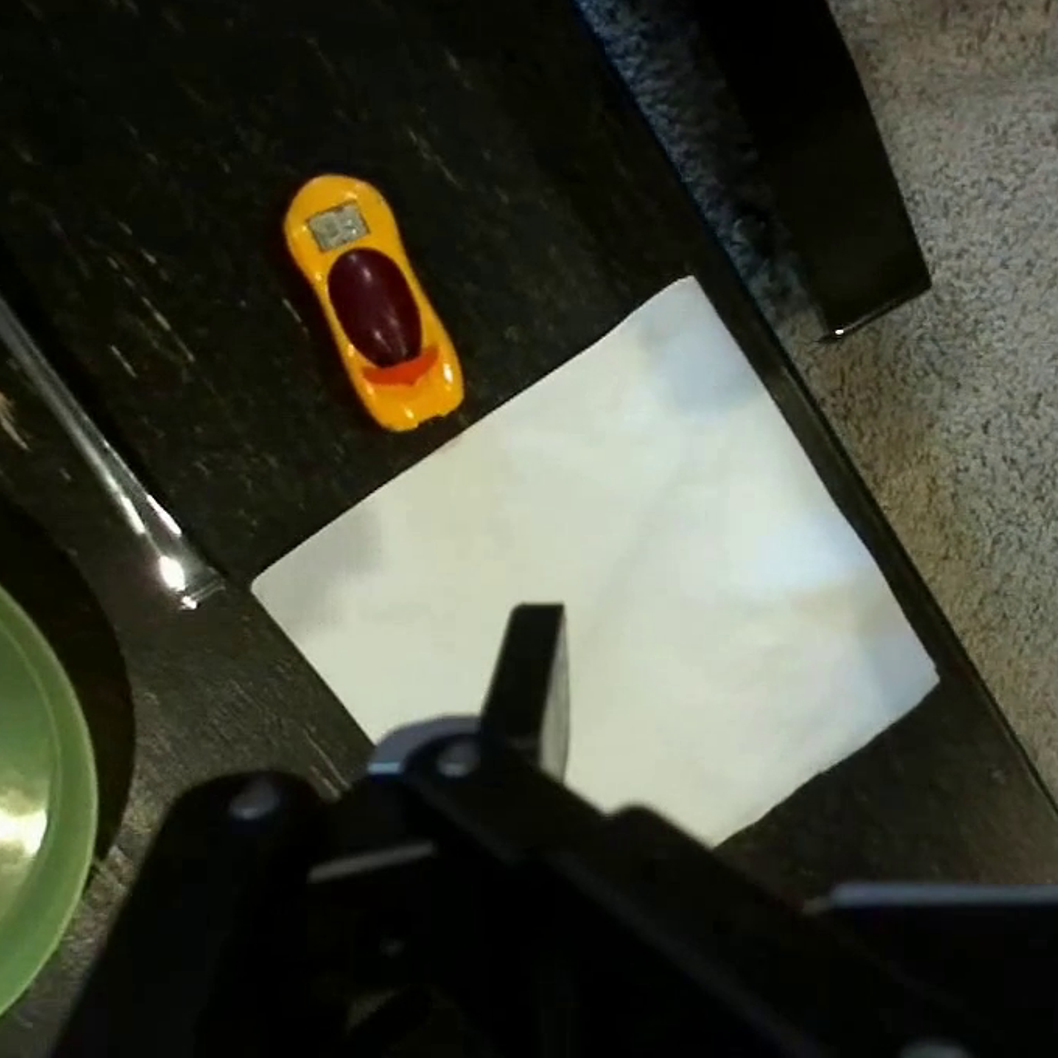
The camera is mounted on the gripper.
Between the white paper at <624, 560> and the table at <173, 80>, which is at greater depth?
the white paper
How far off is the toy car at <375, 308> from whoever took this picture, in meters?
about 0.318 meters
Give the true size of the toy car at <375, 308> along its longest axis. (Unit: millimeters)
about 74 millimeters
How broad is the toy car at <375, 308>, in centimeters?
about 2.7 centimeters
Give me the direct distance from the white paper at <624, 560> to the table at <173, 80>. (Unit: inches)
about 7.5 inches
